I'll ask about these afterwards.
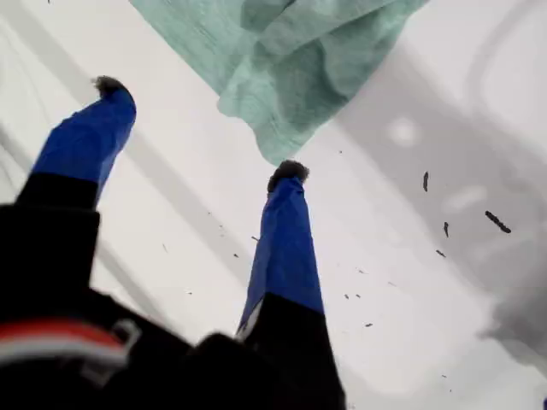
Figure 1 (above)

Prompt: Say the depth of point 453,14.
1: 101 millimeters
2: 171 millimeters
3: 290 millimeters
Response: 2: 171 millimeters

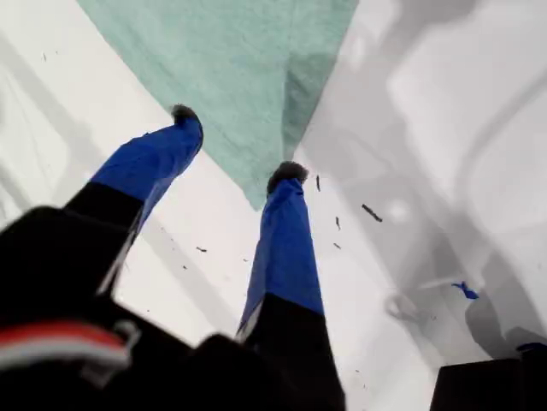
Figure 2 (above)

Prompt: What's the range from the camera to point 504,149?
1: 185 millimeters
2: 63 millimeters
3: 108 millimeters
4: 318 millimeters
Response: 1: 185 millimeters

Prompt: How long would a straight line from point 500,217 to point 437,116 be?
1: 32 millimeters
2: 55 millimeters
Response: 2: 55 millimeters

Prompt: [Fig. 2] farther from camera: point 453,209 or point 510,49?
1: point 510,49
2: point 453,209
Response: 2: point 453,209

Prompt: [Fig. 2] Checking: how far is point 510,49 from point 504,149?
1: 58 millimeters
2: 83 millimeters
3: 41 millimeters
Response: 3: 41 millimeters

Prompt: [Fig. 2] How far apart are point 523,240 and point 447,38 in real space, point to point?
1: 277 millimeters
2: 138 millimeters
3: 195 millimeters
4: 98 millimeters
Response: 4: 98 millimeters

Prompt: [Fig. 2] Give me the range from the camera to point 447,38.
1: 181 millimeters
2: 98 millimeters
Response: 1: 181 millimeters

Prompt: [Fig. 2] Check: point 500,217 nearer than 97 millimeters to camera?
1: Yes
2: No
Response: 2: No

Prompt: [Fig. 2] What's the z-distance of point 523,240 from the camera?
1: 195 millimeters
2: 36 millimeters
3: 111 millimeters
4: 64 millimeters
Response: 1: 195 millimeters

